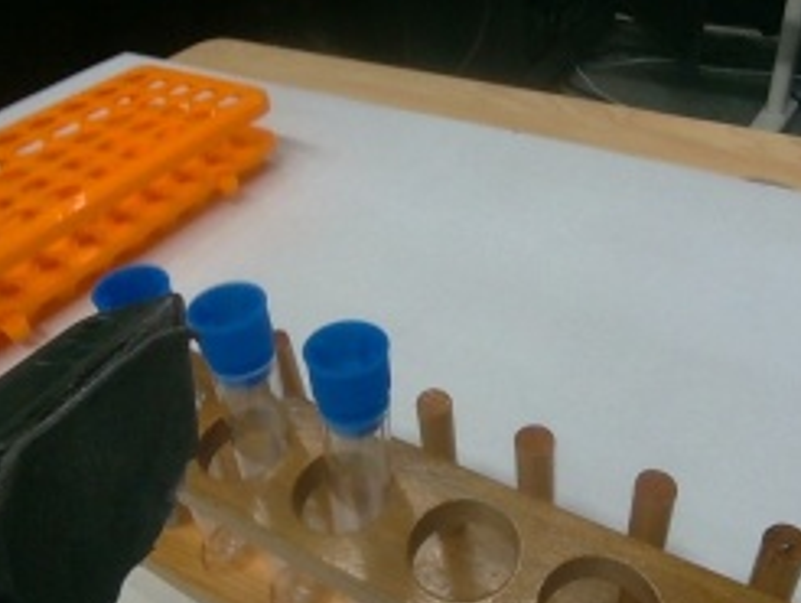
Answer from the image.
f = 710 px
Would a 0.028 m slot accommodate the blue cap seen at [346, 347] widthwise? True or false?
True
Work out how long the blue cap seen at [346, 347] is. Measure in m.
0.022 m
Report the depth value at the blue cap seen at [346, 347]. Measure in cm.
13.8 cm
